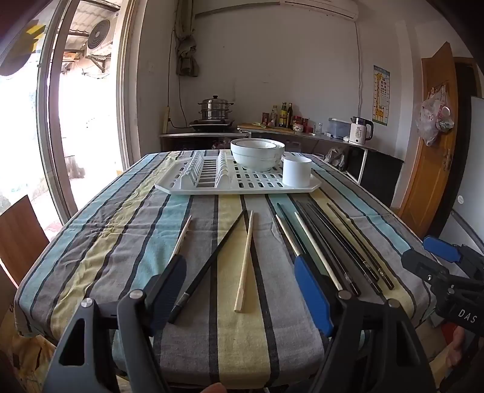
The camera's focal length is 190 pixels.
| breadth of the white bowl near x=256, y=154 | 134 mm |
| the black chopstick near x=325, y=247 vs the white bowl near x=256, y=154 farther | The white bowl |
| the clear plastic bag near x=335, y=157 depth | 1595 mm |
